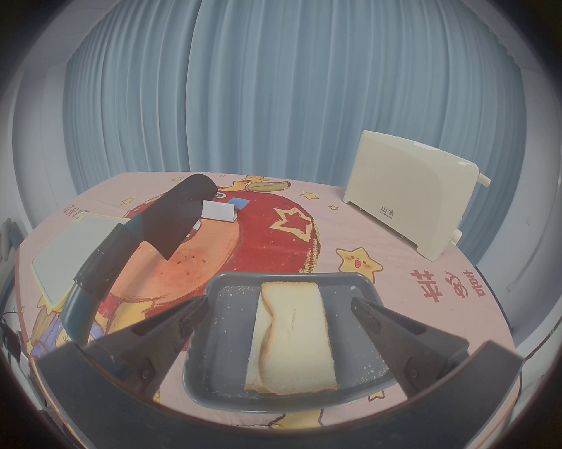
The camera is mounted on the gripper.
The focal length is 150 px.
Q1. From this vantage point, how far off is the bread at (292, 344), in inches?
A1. 3.1

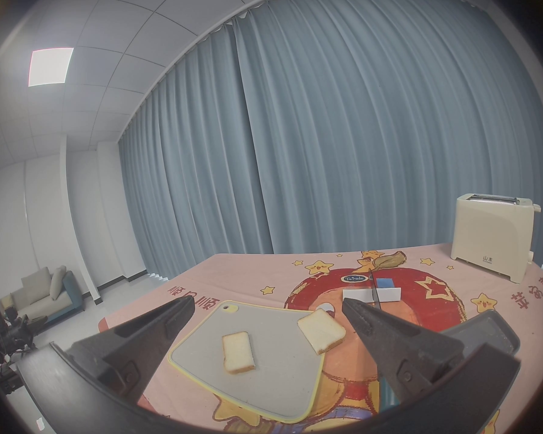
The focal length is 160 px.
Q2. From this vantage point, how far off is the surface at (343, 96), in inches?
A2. 30.5

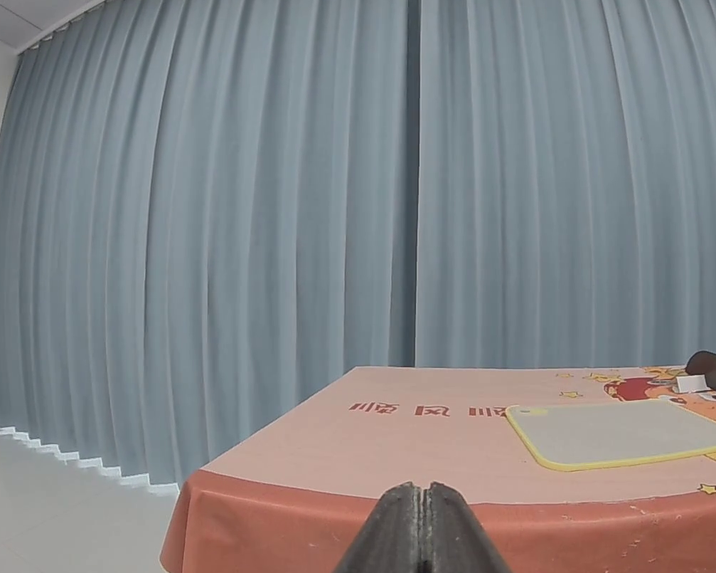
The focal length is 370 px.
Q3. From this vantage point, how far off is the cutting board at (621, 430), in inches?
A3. 13.5

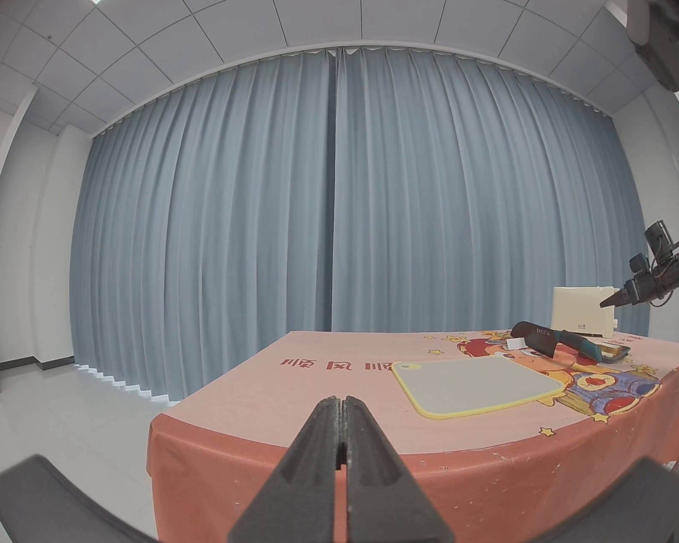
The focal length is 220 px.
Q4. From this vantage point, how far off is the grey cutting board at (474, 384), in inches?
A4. 11.3

